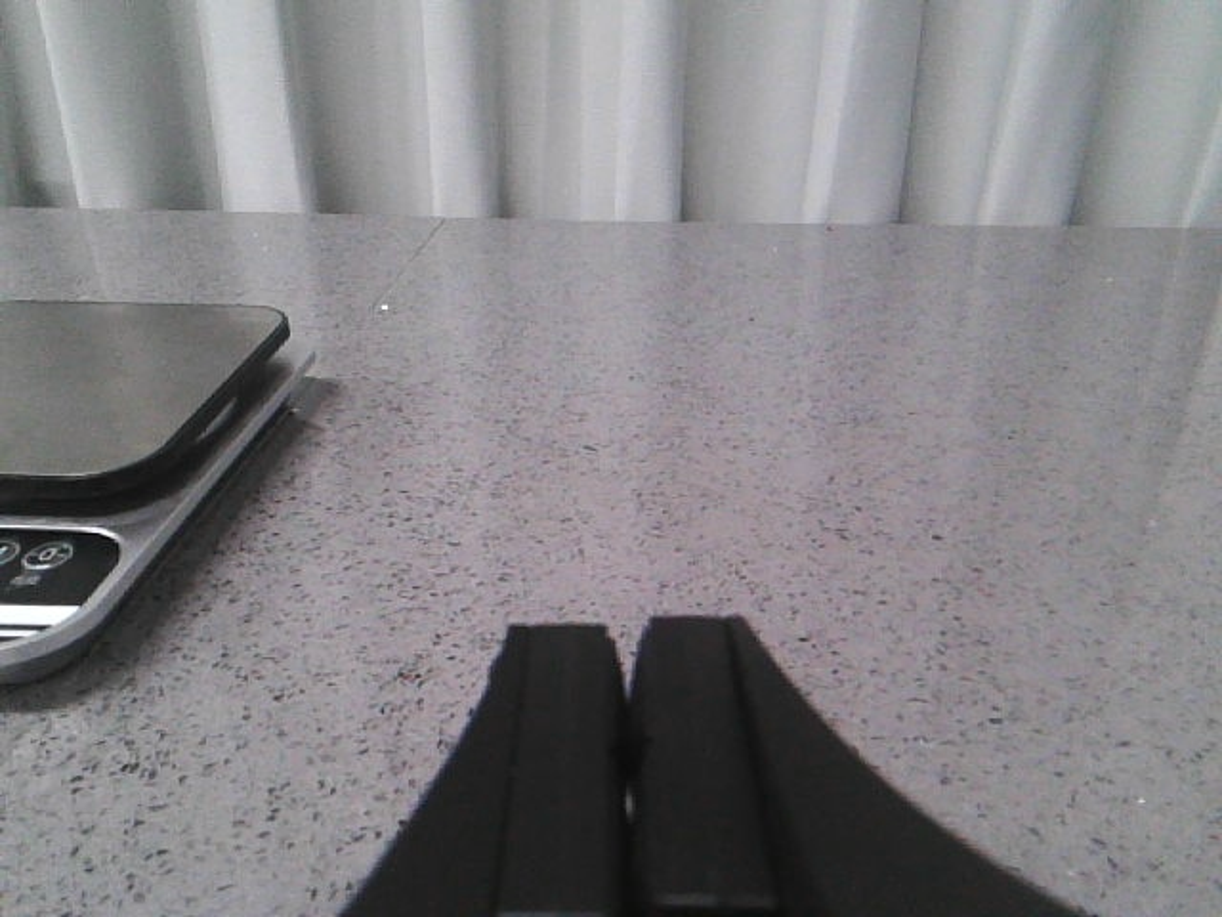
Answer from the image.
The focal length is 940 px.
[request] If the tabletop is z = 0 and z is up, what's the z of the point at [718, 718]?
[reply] It's 10.1 centimeters up.
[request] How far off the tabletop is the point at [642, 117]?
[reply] Its height is 7.0 centimeters.
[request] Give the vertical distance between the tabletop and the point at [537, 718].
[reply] Its height is 10.2 centimeters.
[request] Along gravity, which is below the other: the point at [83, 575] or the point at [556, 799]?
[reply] The point at [83, 575] is lower.
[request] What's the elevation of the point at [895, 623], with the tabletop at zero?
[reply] Its height is 0.0 centimeters.
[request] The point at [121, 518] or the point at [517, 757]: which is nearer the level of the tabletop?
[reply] The point at [121, 518] is lower.
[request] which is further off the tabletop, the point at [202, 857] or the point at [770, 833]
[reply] The point at [770, 833] is higher.
